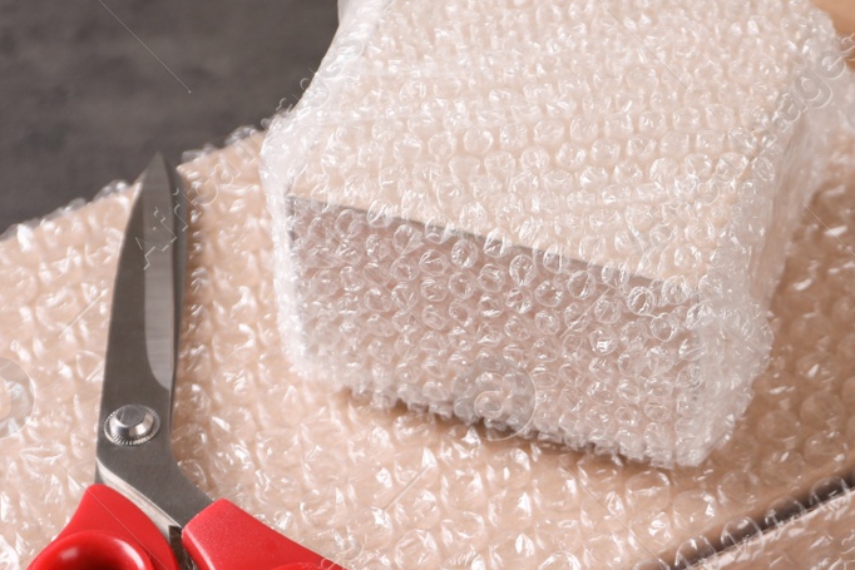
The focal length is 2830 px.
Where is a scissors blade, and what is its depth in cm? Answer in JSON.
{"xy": [147, 355], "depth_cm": 71.9}
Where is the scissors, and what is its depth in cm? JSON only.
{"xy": [233, 569], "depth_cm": 66.1}
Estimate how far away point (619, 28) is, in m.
0.721
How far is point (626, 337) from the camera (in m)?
0.686
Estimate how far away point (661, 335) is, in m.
0.682
